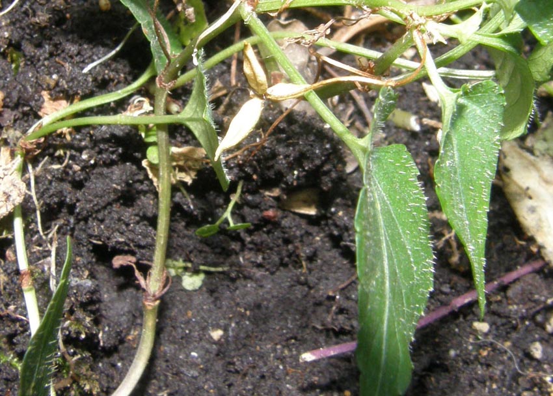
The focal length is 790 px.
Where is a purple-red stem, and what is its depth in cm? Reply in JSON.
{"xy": [434, 312], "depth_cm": 12.7}
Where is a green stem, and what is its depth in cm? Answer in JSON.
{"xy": [24, 264], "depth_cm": 11.6}
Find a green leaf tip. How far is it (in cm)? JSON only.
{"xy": [471, 169], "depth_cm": 9.7}
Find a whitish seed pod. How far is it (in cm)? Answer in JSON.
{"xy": [241, 124], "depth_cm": 10.4}
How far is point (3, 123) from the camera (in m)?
0.121
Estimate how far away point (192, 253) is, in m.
0.127
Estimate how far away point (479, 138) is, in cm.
9.8
